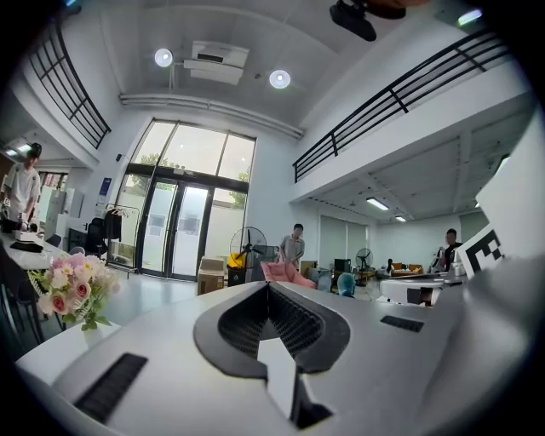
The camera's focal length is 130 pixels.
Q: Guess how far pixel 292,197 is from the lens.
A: Approximately 356 cm
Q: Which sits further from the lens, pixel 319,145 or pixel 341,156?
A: Pixel 319,145
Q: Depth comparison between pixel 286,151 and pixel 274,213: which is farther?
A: Pixel 286,151
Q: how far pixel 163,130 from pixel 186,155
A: Approximately 132 cm
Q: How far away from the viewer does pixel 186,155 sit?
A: Approximately 301 cm
